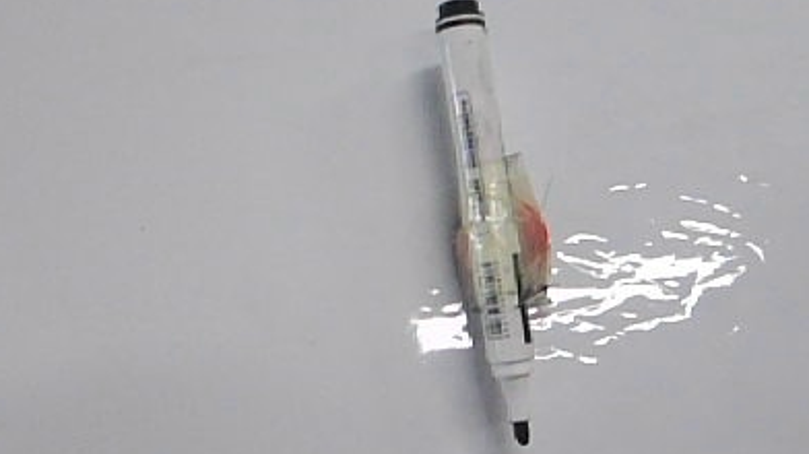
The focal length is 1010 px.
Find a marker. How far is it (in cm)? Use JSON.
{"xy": [494, 250], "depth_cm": 30.3}
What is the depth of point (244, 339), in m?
0.32
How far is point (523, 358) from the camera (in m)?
0.30
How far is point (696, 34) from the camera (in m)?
0.34
